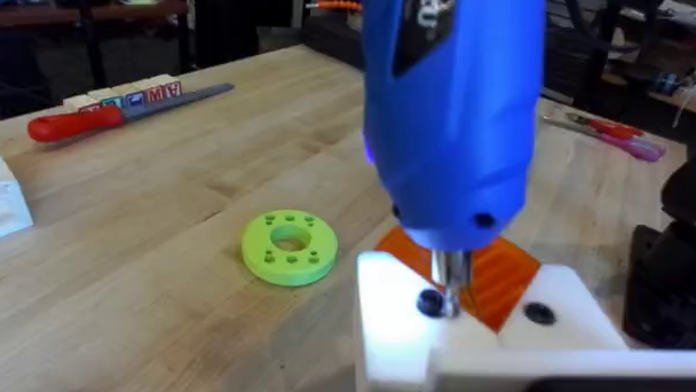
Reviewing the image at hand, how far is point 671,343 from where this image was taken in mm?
367

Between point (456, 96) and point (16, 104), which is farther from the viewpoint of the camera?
point (16, 104)

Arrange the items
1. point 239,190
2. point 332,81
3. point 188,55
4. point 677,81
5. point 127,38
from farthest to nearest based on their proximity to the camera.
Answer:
point 127,38
point 188,55
point 677,81
point 332,81
point 239,190

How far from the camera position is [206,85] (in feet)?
2.225

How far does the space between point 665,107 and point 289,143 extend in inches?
67.97

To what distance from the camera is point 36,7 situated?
1192mm

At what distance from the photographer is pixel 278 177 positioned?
498mm

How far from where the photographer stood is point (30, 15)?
1146 mm

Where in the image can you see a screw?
(430, 300)

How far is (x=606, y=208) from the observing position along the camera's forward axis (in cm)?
55.6

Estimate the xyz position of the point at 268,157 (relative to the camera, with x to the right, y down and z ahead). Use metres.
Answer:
(-0.102, -0.049, 0.530)

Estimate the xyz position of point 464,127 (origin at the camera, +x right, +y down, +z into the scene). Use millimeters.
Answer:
(33, -20, 121)

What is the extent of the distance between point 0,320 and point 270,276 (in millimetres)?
195

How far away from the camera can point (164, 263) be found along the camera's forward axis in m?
0.362

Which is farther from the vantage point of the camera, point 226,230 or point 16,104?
point 16,104

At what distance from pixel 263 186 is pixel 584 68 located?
5.020 feet

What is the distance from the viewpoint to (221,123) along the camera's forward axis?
0.584 metres

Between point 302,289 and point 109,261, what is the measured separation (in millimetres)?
168
